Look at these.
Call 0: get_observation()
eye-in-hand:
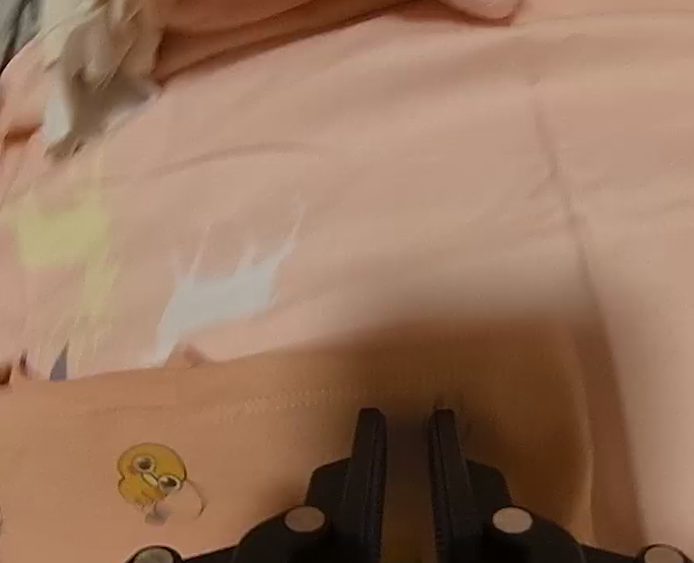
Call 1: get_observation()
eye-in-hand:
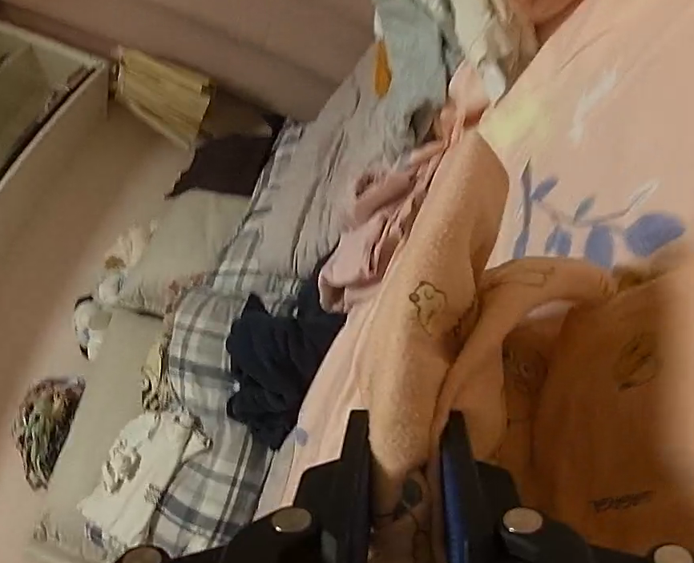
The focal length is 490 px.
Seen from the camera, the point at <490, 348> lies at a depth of 0.13 m.
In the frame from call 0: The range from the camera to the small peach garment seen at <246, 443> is 0.14 m.
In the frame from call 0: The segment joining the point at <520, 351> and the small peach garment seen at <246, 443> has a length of 0.09 m.
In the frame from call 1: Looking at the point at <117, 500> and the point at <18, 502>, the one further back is the point at <18, 502>.
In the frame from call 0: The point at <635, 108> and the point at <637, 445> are 0.12 m apart.
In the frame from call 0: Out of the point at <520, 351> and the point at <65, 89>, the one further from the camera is the point at <65, 89>.
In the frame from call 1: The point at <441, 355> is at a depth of 0.12 m.
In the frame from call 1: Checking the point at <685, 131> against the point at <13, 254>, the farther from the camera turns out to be the point at <13, 254>.
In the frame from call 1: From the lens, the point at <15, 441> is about 1.12 m away.
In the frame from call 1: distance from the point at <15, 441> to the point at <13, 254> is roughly 0.66 m
